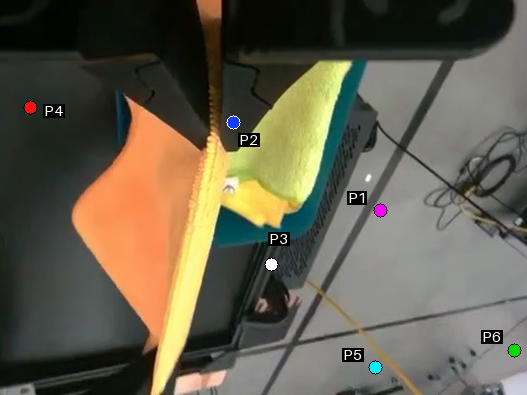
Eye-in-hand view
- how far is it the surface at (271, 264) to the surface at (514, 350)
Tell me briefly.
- Straight-line distance, the surface at (271, 264) to the surface at (514, 350): 579.4cm.
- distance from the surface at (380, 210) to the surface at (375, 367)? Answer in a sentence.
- From the surface at (380, 210) to the surface at (375, 367) it is 239.3cm.
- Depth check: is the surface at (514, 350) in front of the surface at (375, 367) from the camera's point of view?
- no
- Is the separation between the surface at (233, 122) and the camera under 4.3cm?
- no
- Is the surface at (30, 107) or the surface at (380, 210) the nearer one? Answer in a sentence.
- Of the surface at (30, 107) and the surface at (380, 210), the lower depth value goes to the surface at (30, 107).
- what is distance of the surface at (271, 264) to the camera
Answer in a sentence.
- From the lens, the surface at (271, 264) is about 48.5cm away.
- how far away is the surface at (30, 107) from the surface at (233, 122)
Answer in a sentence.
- From the surface at (233, 122) to the surface at (30, 107) it is 26.0cm.
